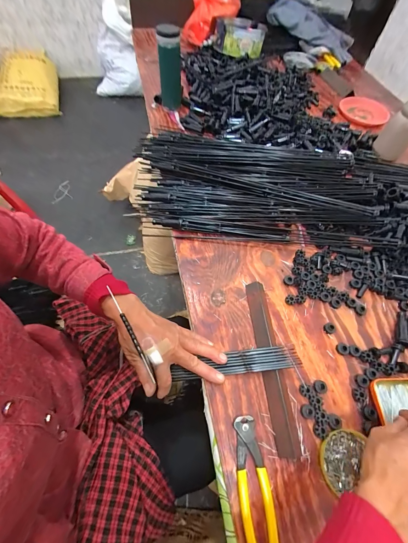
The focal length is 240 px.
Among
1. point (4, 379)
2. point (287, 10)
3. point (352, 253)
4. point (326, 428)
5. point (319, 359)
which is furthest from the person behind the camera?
point (287, 10)

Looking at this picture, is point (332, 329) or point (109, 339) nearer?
point (332, 329)

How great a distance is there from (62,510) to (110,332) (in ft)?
0.95

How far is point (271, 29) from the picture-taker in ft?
3.83

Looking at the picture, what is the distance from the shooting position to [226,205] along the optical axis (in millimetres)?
540

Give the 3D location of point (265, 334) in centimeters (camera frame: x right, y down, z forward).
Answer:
(10.4, 10.7, 41.5)

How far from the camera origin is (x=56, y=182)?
1.98 meters

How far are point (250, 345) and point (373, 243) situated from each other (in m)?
0.35

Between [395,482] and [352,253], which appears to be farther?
[352,253]

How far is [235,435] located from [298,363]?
0.14 m

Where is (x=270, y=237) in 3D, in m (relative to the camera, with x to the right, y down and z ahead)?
(0.141, -0.072, 0.517)

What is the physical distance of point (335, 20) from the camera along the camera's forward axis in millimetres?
1248

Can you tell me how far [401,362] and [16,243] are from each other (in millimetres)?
630

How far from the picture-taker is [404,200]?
581 mm

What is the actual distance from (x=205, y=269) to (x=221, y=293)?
2.30 inches

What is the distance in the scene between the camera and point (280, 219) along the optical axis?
1.763ft

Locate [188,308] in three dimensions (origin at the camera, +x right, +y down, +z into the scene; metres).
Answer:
(-0.028, 0.069, 0.449)

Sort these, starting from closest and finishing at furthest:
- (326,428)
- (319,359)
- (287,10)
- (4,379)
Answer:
(4,379) → (326,428) → (319,359) → (287,10)

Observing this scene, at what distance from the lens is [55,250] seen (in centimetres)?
38.9

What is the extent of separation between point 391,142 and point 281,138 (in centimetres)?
33.6

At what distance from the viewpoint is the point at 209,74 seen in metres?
0.86

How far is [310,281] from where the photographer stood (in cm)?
47.8

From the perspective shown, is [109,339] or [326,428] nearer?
[326,428]
